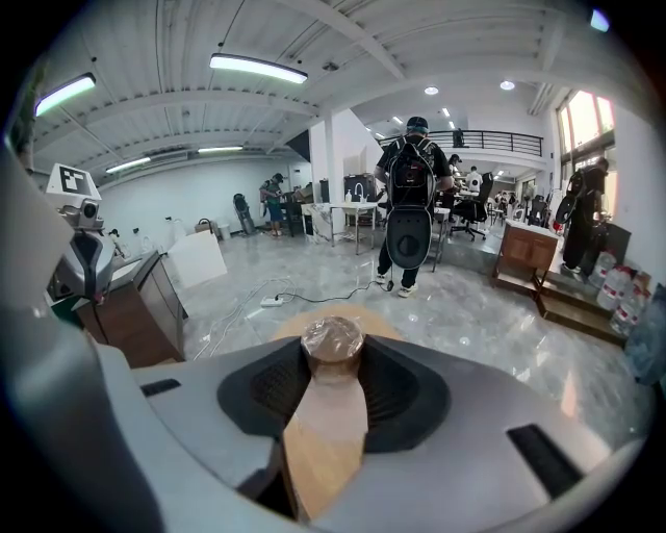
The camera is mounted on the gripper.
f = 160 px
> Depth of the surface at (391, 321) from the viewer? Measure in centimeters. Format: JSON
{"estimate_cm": 123.7}
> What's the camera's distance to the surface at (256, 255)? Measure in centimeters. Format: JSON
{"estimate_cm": 287.1}
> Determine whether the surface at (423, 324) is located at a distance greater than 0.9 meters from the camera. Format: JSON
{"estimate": true}
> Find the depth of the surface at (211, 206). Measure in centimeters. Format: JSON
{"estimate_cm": 429.4}
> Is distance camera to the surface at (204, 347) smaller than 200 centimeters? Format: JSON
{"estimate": true}
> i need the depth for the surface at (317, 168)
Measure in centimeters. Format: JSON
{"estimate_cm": 362.8}
